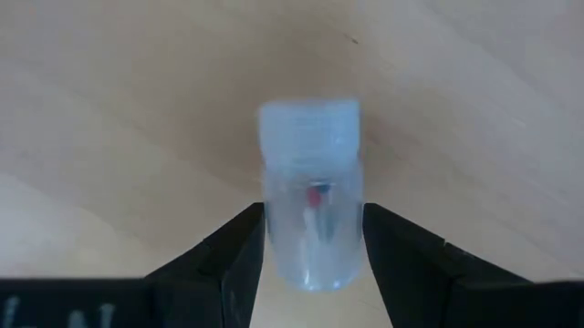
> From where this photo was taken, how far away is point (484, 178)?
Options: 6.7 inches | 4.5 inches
4.5 inches
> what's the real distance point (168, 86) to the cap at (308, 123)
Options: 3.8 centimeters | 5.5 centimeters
5.5 centimeters
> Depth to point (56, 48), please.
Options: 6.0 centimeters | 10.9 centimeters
10.9 centimeters
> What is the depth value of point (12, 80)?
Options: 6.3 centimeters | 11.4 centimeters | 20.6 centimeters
11.4 centimeters
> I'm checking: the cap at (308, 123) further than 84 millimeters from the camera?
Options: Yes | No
Yes
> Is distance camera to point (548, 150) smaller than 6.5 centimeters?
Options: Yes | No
No
